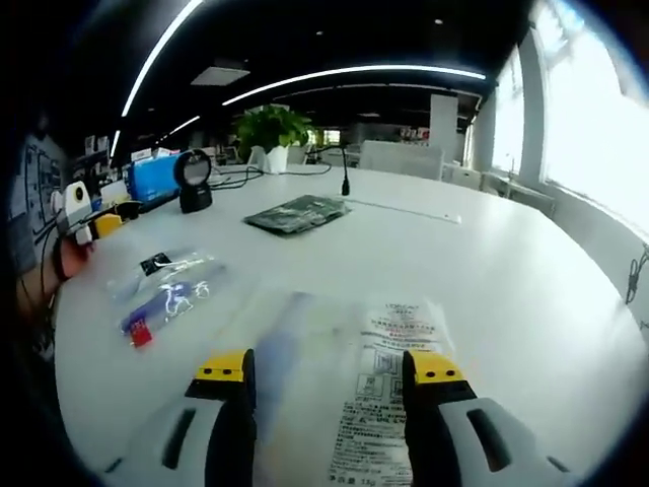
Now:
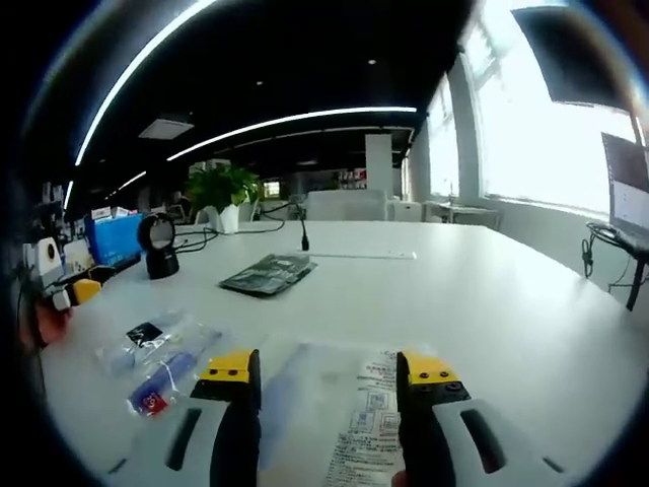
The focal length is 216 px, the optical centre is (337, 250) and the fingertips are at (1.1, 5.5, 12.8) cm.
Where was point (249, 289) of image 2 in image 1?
[271, 226]
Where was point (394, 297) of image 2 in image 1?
[422, 258]
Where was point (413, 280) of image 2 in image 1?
[448, 244]
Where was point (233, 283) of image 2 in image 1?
[257, 219]
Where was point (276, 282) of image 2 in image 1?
[299, 221]
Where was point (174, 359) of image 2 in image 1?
[174, 287]
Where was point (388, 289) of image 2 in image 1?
[419, 248]
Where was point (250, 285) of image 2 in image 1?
[273, 222]
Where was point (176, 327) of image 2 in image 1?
[187, 258]
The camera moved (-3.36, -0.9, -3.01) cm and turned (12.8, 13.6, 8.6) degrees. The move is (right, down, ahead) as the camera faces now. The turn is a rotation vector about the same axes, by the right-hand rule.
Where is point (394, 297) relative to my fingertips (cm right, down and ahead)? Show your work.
In image 1: (422, 258)
Lens distortion: small
Corrected for the turn = (422, 258) rotated by (-12.8, -13.6, -8.6) degrees = (372, 297)
Disparity in x = 372 - 394 = -22 px
Pixels from centre = 372 - 337 = 35 px
Depth = (focal length * move right - pixels from centre * move ahead) / disparity = (216 * (-3.36) - 35 * (-3.01)) / (-22) = (-725.76 - (-105.35)) / (-22) = -620.41 / (-22) = 28.2 cm
Right of the camera ~ 7.8 cm
Down from the camera ~ 6.4 cm
From the fingertips = (right, down, depth) - fingertips = (7.8, 6.4, 28.2) - (1.1, 5.5, 12.8) = (6.7, 0.9, 15.4) cm
Is that point where the fingertips would close? no
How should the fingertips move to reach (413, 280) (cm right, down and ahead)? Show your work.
In image 1: (448, 244)
Lens distortion: too large to triangulate
Estimated depth ~ 33.1 cm
Right of the camera ~ 12.1 cm
Down from the camera ~ 4.8 cm
From the fingertips = (right, down, depth) - fingertips = (12.1, 4.8, 33.1) - (1.1, 5.5, 12.8) = (11.0, -0.7, 20.3) cm
Is that point where the fingertips would close? no
